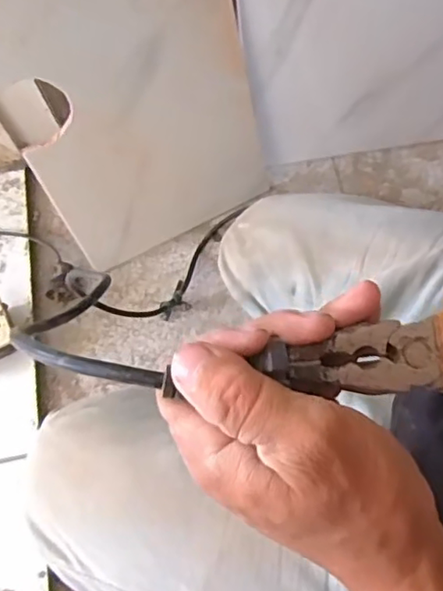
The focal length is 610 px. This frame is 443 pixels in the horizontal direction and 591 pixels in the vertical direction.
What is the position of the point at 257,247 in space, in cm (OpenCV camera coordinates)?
(3.9, -5.1, 62.7)

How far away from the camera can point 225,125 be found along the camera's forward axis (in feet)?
2.343

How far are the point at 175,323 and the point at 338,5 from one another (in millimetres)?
410

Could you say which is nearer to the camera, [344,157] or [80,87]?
[80,87]

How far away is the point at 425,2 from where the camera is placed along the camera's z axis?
2.080ft

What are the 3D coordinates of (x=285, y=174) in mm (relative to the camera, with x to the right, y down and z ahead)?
(87, -166, 810)

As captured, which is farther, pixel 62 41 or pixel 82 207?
pixel 82 207

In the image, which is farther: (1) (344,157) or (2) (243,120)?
(1) (344,157)

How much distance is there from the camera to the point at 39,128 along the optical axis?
2.539 ft

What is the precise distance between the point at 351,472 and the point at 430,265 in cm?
32.4

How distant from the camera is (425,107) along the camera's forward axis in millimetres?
766

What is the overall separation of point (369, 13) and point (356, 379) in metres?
0.531

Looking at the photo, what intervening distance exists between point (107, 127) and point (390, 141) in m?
0.394

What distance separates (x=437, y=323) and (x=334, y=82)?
0.540 metres

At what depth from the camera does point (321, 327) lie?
242mm

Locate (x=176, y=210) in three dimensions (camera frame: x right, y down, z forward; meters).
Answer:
(-0.054, -0.108, 0.764)

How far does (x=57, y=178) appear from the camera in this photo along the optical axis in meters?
0.645

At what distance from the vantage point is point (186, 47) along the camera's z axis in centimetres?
60.2

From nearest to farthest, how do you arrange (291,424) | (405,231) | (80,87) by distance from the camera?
(291,424)
(405,231)
(80,87)

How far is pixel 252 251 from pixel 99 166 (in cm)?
18.6

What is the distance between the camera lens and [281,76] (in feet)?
2.251

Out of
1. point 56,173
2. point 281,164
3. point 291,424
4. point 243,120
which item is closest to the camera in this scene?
point 291,424

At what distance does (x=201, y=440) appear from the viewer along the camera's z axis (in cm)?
23.3
